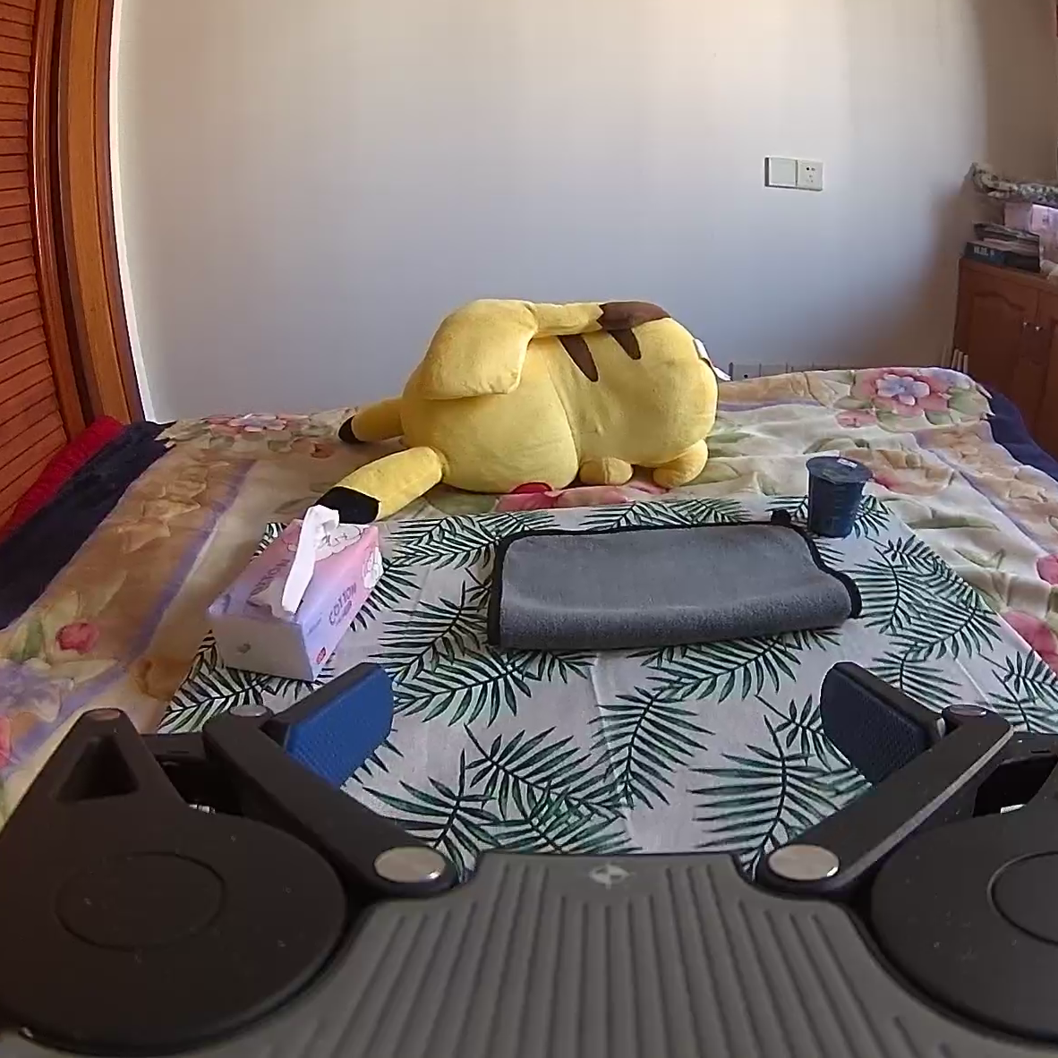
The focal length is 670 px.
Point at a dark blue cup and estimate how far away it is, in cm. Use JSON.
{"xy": [834, 499], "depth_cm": 62.8}
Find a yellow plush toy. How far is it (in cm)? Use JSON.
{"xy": [561, 405], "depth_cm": 76.1}
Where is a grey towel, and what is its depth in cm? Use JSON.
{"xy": [669, 584], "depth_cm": 54.6}
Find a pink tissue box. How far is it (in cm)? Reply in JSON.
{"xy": [302, 598], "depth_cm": 44.5}
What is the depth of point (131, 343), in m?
1.50
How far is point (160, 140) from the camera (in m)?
1.29
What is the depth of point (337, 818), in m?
0.07
